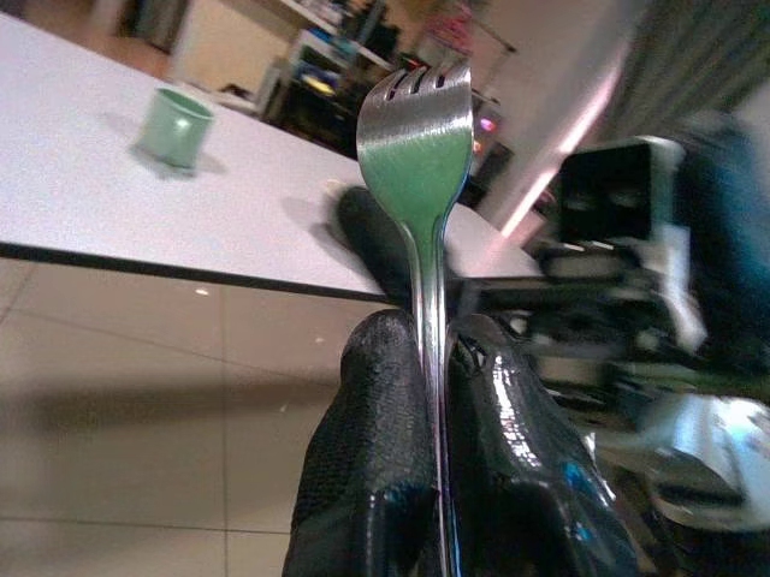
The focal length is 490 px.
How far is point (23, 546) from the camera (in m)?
0.799
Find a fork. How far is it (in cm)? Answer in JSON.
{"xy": [415, 119], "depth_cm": 11.2}
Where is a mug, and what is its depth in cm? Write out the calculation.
Location: (177, 120)
Opposite edges: (163, 161), (188, 96)
Span in the image = sqrt((188 - 163)^2 + (161 - 96)^2) = 70 px
True span ≈ 8.3 cm
Distance = focal length * true span / span in the image = 490 * 8.3 / 70 = 58.1 cm
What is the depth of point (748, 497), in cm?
22.8
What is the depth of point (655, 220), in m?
0.162
